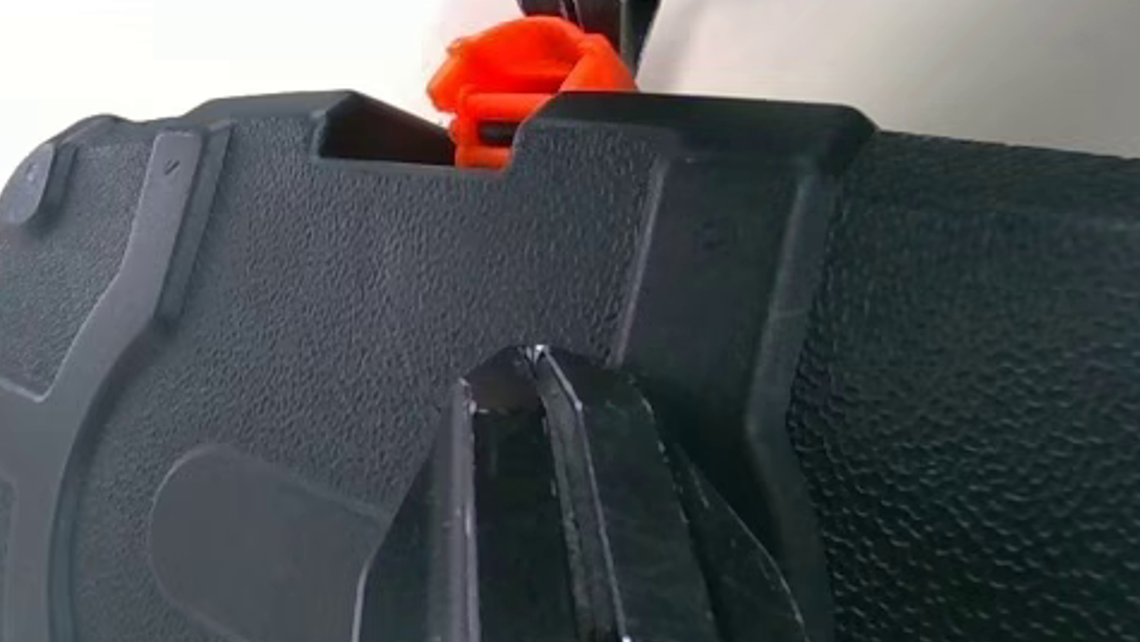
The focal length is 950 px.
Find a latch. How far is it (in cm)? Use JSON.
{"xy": [518, 77], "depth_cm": 13.1}
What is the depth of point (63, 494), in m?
0.15
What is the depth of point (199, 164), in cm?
14.5
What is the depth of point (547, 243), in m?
0.11
